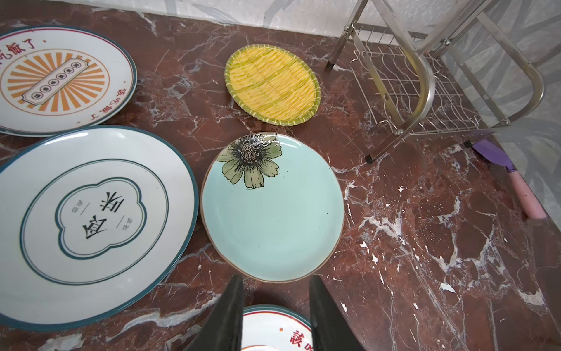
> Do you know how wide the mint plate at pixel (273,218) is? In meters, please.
0.196 meters
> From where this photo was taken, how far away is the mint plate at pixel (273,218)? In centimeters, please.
27.5 centimeters
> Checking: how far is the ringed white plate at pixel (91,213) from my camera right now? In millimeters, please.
221 millimeters
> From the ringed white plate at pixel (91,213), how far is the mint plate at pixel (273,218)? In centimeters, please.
21.2 centimeters
